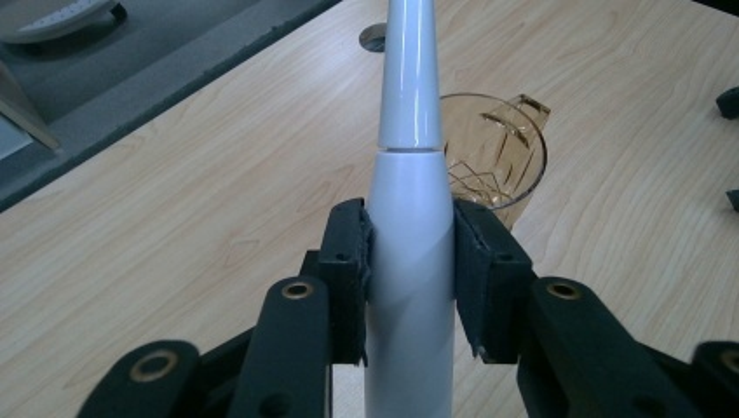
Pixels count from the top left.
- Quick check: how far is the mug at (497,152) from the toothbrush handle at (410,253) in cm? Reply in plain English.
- Taking depth into account, the mug at (497,152) and the toothbrush handle at (410,253) are 17.4 cm apart.
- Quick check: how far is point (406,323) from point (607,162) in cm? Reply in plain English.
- Taking depth into account, point (406,323) and point (607,162) are 28.4 cm apart.
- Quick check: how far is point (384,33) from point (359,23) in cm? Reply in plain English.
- Taking depth into account, point (384,33) and point (359,23) are 2.9 cm apart.
